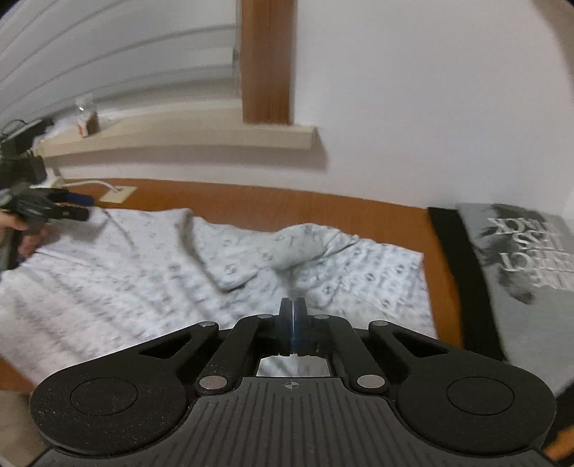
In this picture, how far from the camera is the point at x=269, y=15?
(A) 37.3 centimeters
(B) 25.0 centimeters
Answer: B
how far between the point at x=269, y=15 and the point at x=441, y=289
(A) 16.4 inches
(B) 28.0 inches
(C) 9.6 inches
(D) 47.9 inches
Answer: A
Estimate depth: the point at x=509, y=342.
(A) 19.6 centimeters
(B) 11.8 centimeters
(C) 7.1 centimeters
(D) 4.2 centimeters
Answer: A
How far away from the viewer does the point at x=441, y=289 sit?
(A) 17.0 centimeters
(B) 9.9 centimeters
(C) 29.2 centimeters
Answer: C
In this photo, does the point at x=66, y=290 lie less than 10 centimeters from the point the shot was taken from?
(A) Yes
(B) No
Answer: B
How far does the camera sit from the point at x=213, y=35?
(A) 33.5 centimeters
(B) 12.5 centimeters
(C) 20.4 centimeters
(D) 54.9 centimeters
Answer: A
